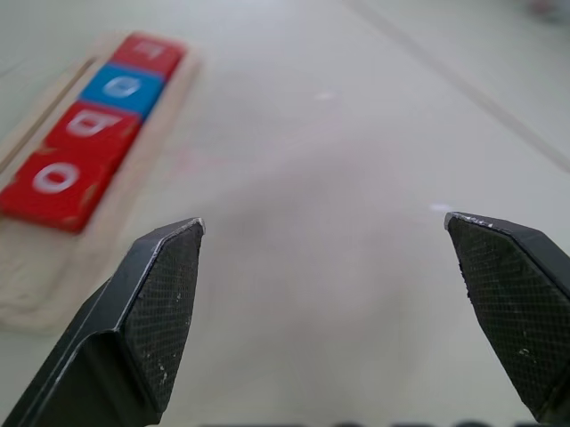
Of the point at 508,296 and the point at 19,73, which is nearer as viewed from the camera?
the point at 508,296

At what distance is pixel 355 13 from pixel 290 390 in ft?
0.857

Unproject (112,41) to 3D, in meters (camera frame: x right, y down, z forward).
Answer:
(-0.093, -0.095, 0.193)

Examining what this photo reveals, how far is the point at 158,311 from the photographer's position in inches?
2.71

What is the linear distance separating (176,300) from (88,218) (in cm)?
7.8

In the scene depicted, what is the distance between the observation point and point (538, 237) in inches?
2.84

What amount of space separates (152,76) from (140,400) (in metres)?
0.165

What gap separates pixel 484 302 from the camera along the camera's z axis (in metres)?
0.084

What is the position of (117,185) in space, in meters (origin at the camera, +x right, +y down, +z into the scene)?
(-0.068, -0.011, 0.145)

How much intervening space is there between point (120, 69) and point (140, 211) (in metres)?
0.090

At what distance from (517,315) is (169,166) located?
0.134m

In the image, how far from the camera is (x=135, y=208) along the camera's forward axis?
0.139 metres

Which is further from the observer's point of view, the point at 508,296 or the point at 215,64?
the point at 215,64

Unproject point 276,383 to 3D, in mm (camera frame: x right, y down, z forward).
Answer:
(-1, 52, 106)

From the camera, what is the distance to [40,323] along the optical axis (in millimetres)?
113

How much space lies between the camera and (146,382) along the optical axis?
63mm

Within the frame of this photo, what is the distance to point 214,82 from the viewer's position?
189mm

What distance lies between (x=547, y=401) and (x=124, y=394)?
0.077m

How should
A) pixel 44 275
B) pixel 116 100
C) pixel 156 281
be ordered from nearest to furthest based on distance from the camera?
pixel 156 281
pixel 44 275
pixel 116 100

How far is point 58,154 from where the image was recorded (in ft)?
0.478

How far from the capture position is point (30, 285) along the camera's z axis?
0.119 meters

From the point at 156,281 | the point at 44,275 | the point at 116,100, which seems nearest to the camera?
the point at 156,281

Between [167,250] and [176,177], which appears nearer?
[167,250]
